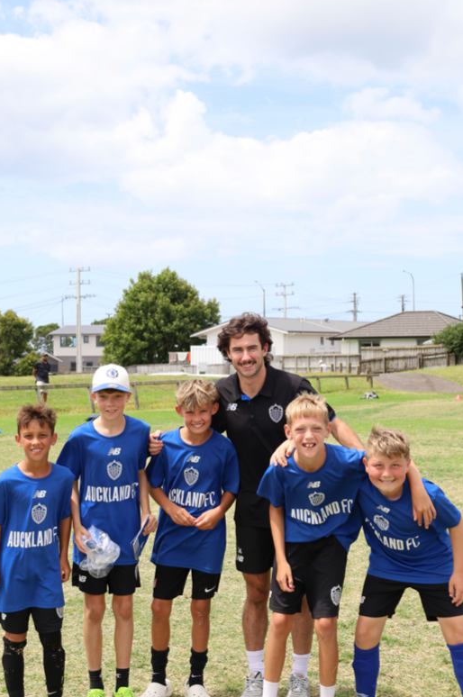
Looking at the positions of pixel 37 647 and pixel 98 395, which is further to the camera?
pixel 37 647

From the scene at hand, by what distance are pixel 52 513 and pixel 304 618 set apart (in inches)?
60.9

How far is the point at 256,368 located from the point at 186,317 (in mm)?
66777

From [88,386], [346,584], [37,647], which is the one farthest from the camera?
[88,386]

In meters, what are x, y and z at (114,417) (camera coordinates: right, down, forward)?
(-0.66, 0.39, 3.92)

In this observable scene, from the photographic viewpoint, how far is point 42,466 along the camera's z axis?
12.2 feet

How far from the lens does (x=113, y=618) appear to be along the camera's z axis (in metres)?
5.31

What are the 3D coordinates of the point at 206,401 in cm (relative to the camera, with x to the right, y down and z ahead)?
(-14, 30, 389)

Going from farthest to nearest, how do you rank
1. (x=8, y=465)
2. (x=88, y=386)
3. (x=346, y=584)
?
(x=88, y=386)
(x=8, y=465)
(x=346, y=584)

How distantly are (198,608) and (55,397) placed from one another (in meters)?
27.0

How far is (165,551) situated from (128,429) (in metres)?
0.73

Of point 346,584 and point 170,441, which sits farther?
point 346,584

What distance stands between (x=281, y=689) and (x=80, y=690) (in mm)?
1187

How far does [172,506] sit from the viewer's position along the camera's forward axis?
12.7 feet

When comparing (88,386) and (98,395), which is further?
(88,386)

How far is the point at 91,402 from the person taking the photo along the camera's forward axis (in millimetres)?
24885

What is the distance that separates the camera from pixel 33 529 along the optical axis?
3620 millimetres

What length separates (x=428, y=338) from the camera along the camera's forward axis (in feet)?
218

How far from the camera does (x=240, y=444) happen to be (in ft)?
13.3

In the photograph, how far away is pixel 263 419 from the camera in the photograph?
400 centimetres

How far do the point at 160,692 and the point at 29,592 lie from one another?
965mm

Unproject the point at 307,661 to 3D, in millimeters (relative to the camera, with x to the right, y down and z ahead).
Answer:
(425, 1749, 3809)

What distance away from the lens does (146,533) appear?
3.83m
